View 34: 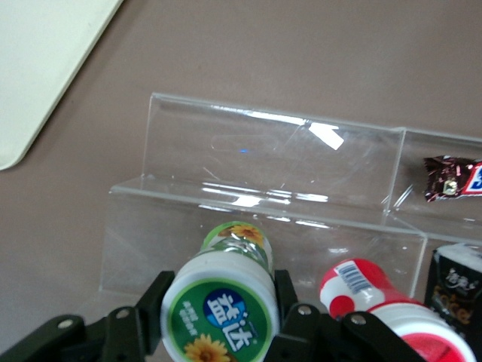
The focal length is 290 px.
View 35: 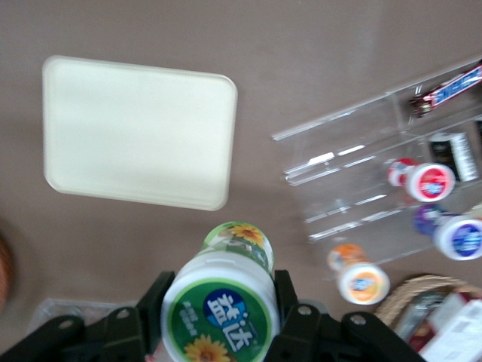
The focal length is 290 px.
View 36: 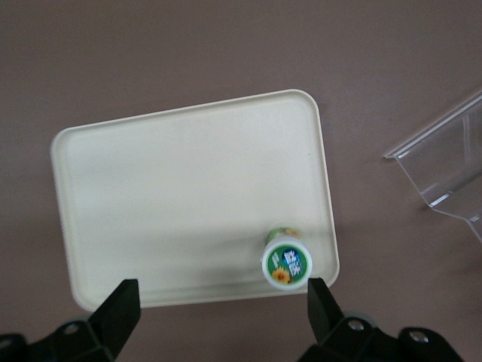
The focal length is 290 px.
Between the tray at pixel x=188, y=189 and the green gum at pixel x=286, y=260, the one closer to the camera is the green gum.
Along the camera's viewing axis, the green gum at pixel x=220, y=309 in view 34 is 118 mm out.
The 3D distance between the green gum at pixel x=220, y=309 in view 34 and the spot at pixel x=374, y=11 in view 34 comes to 292 mm.
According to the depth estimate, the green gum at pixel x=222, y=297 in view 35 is 117 mm from the camera.
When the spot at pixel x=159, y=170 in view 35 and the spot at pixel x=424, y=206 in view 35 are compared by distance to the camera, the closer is the spot at pixel x=424, y=206 in view 35.
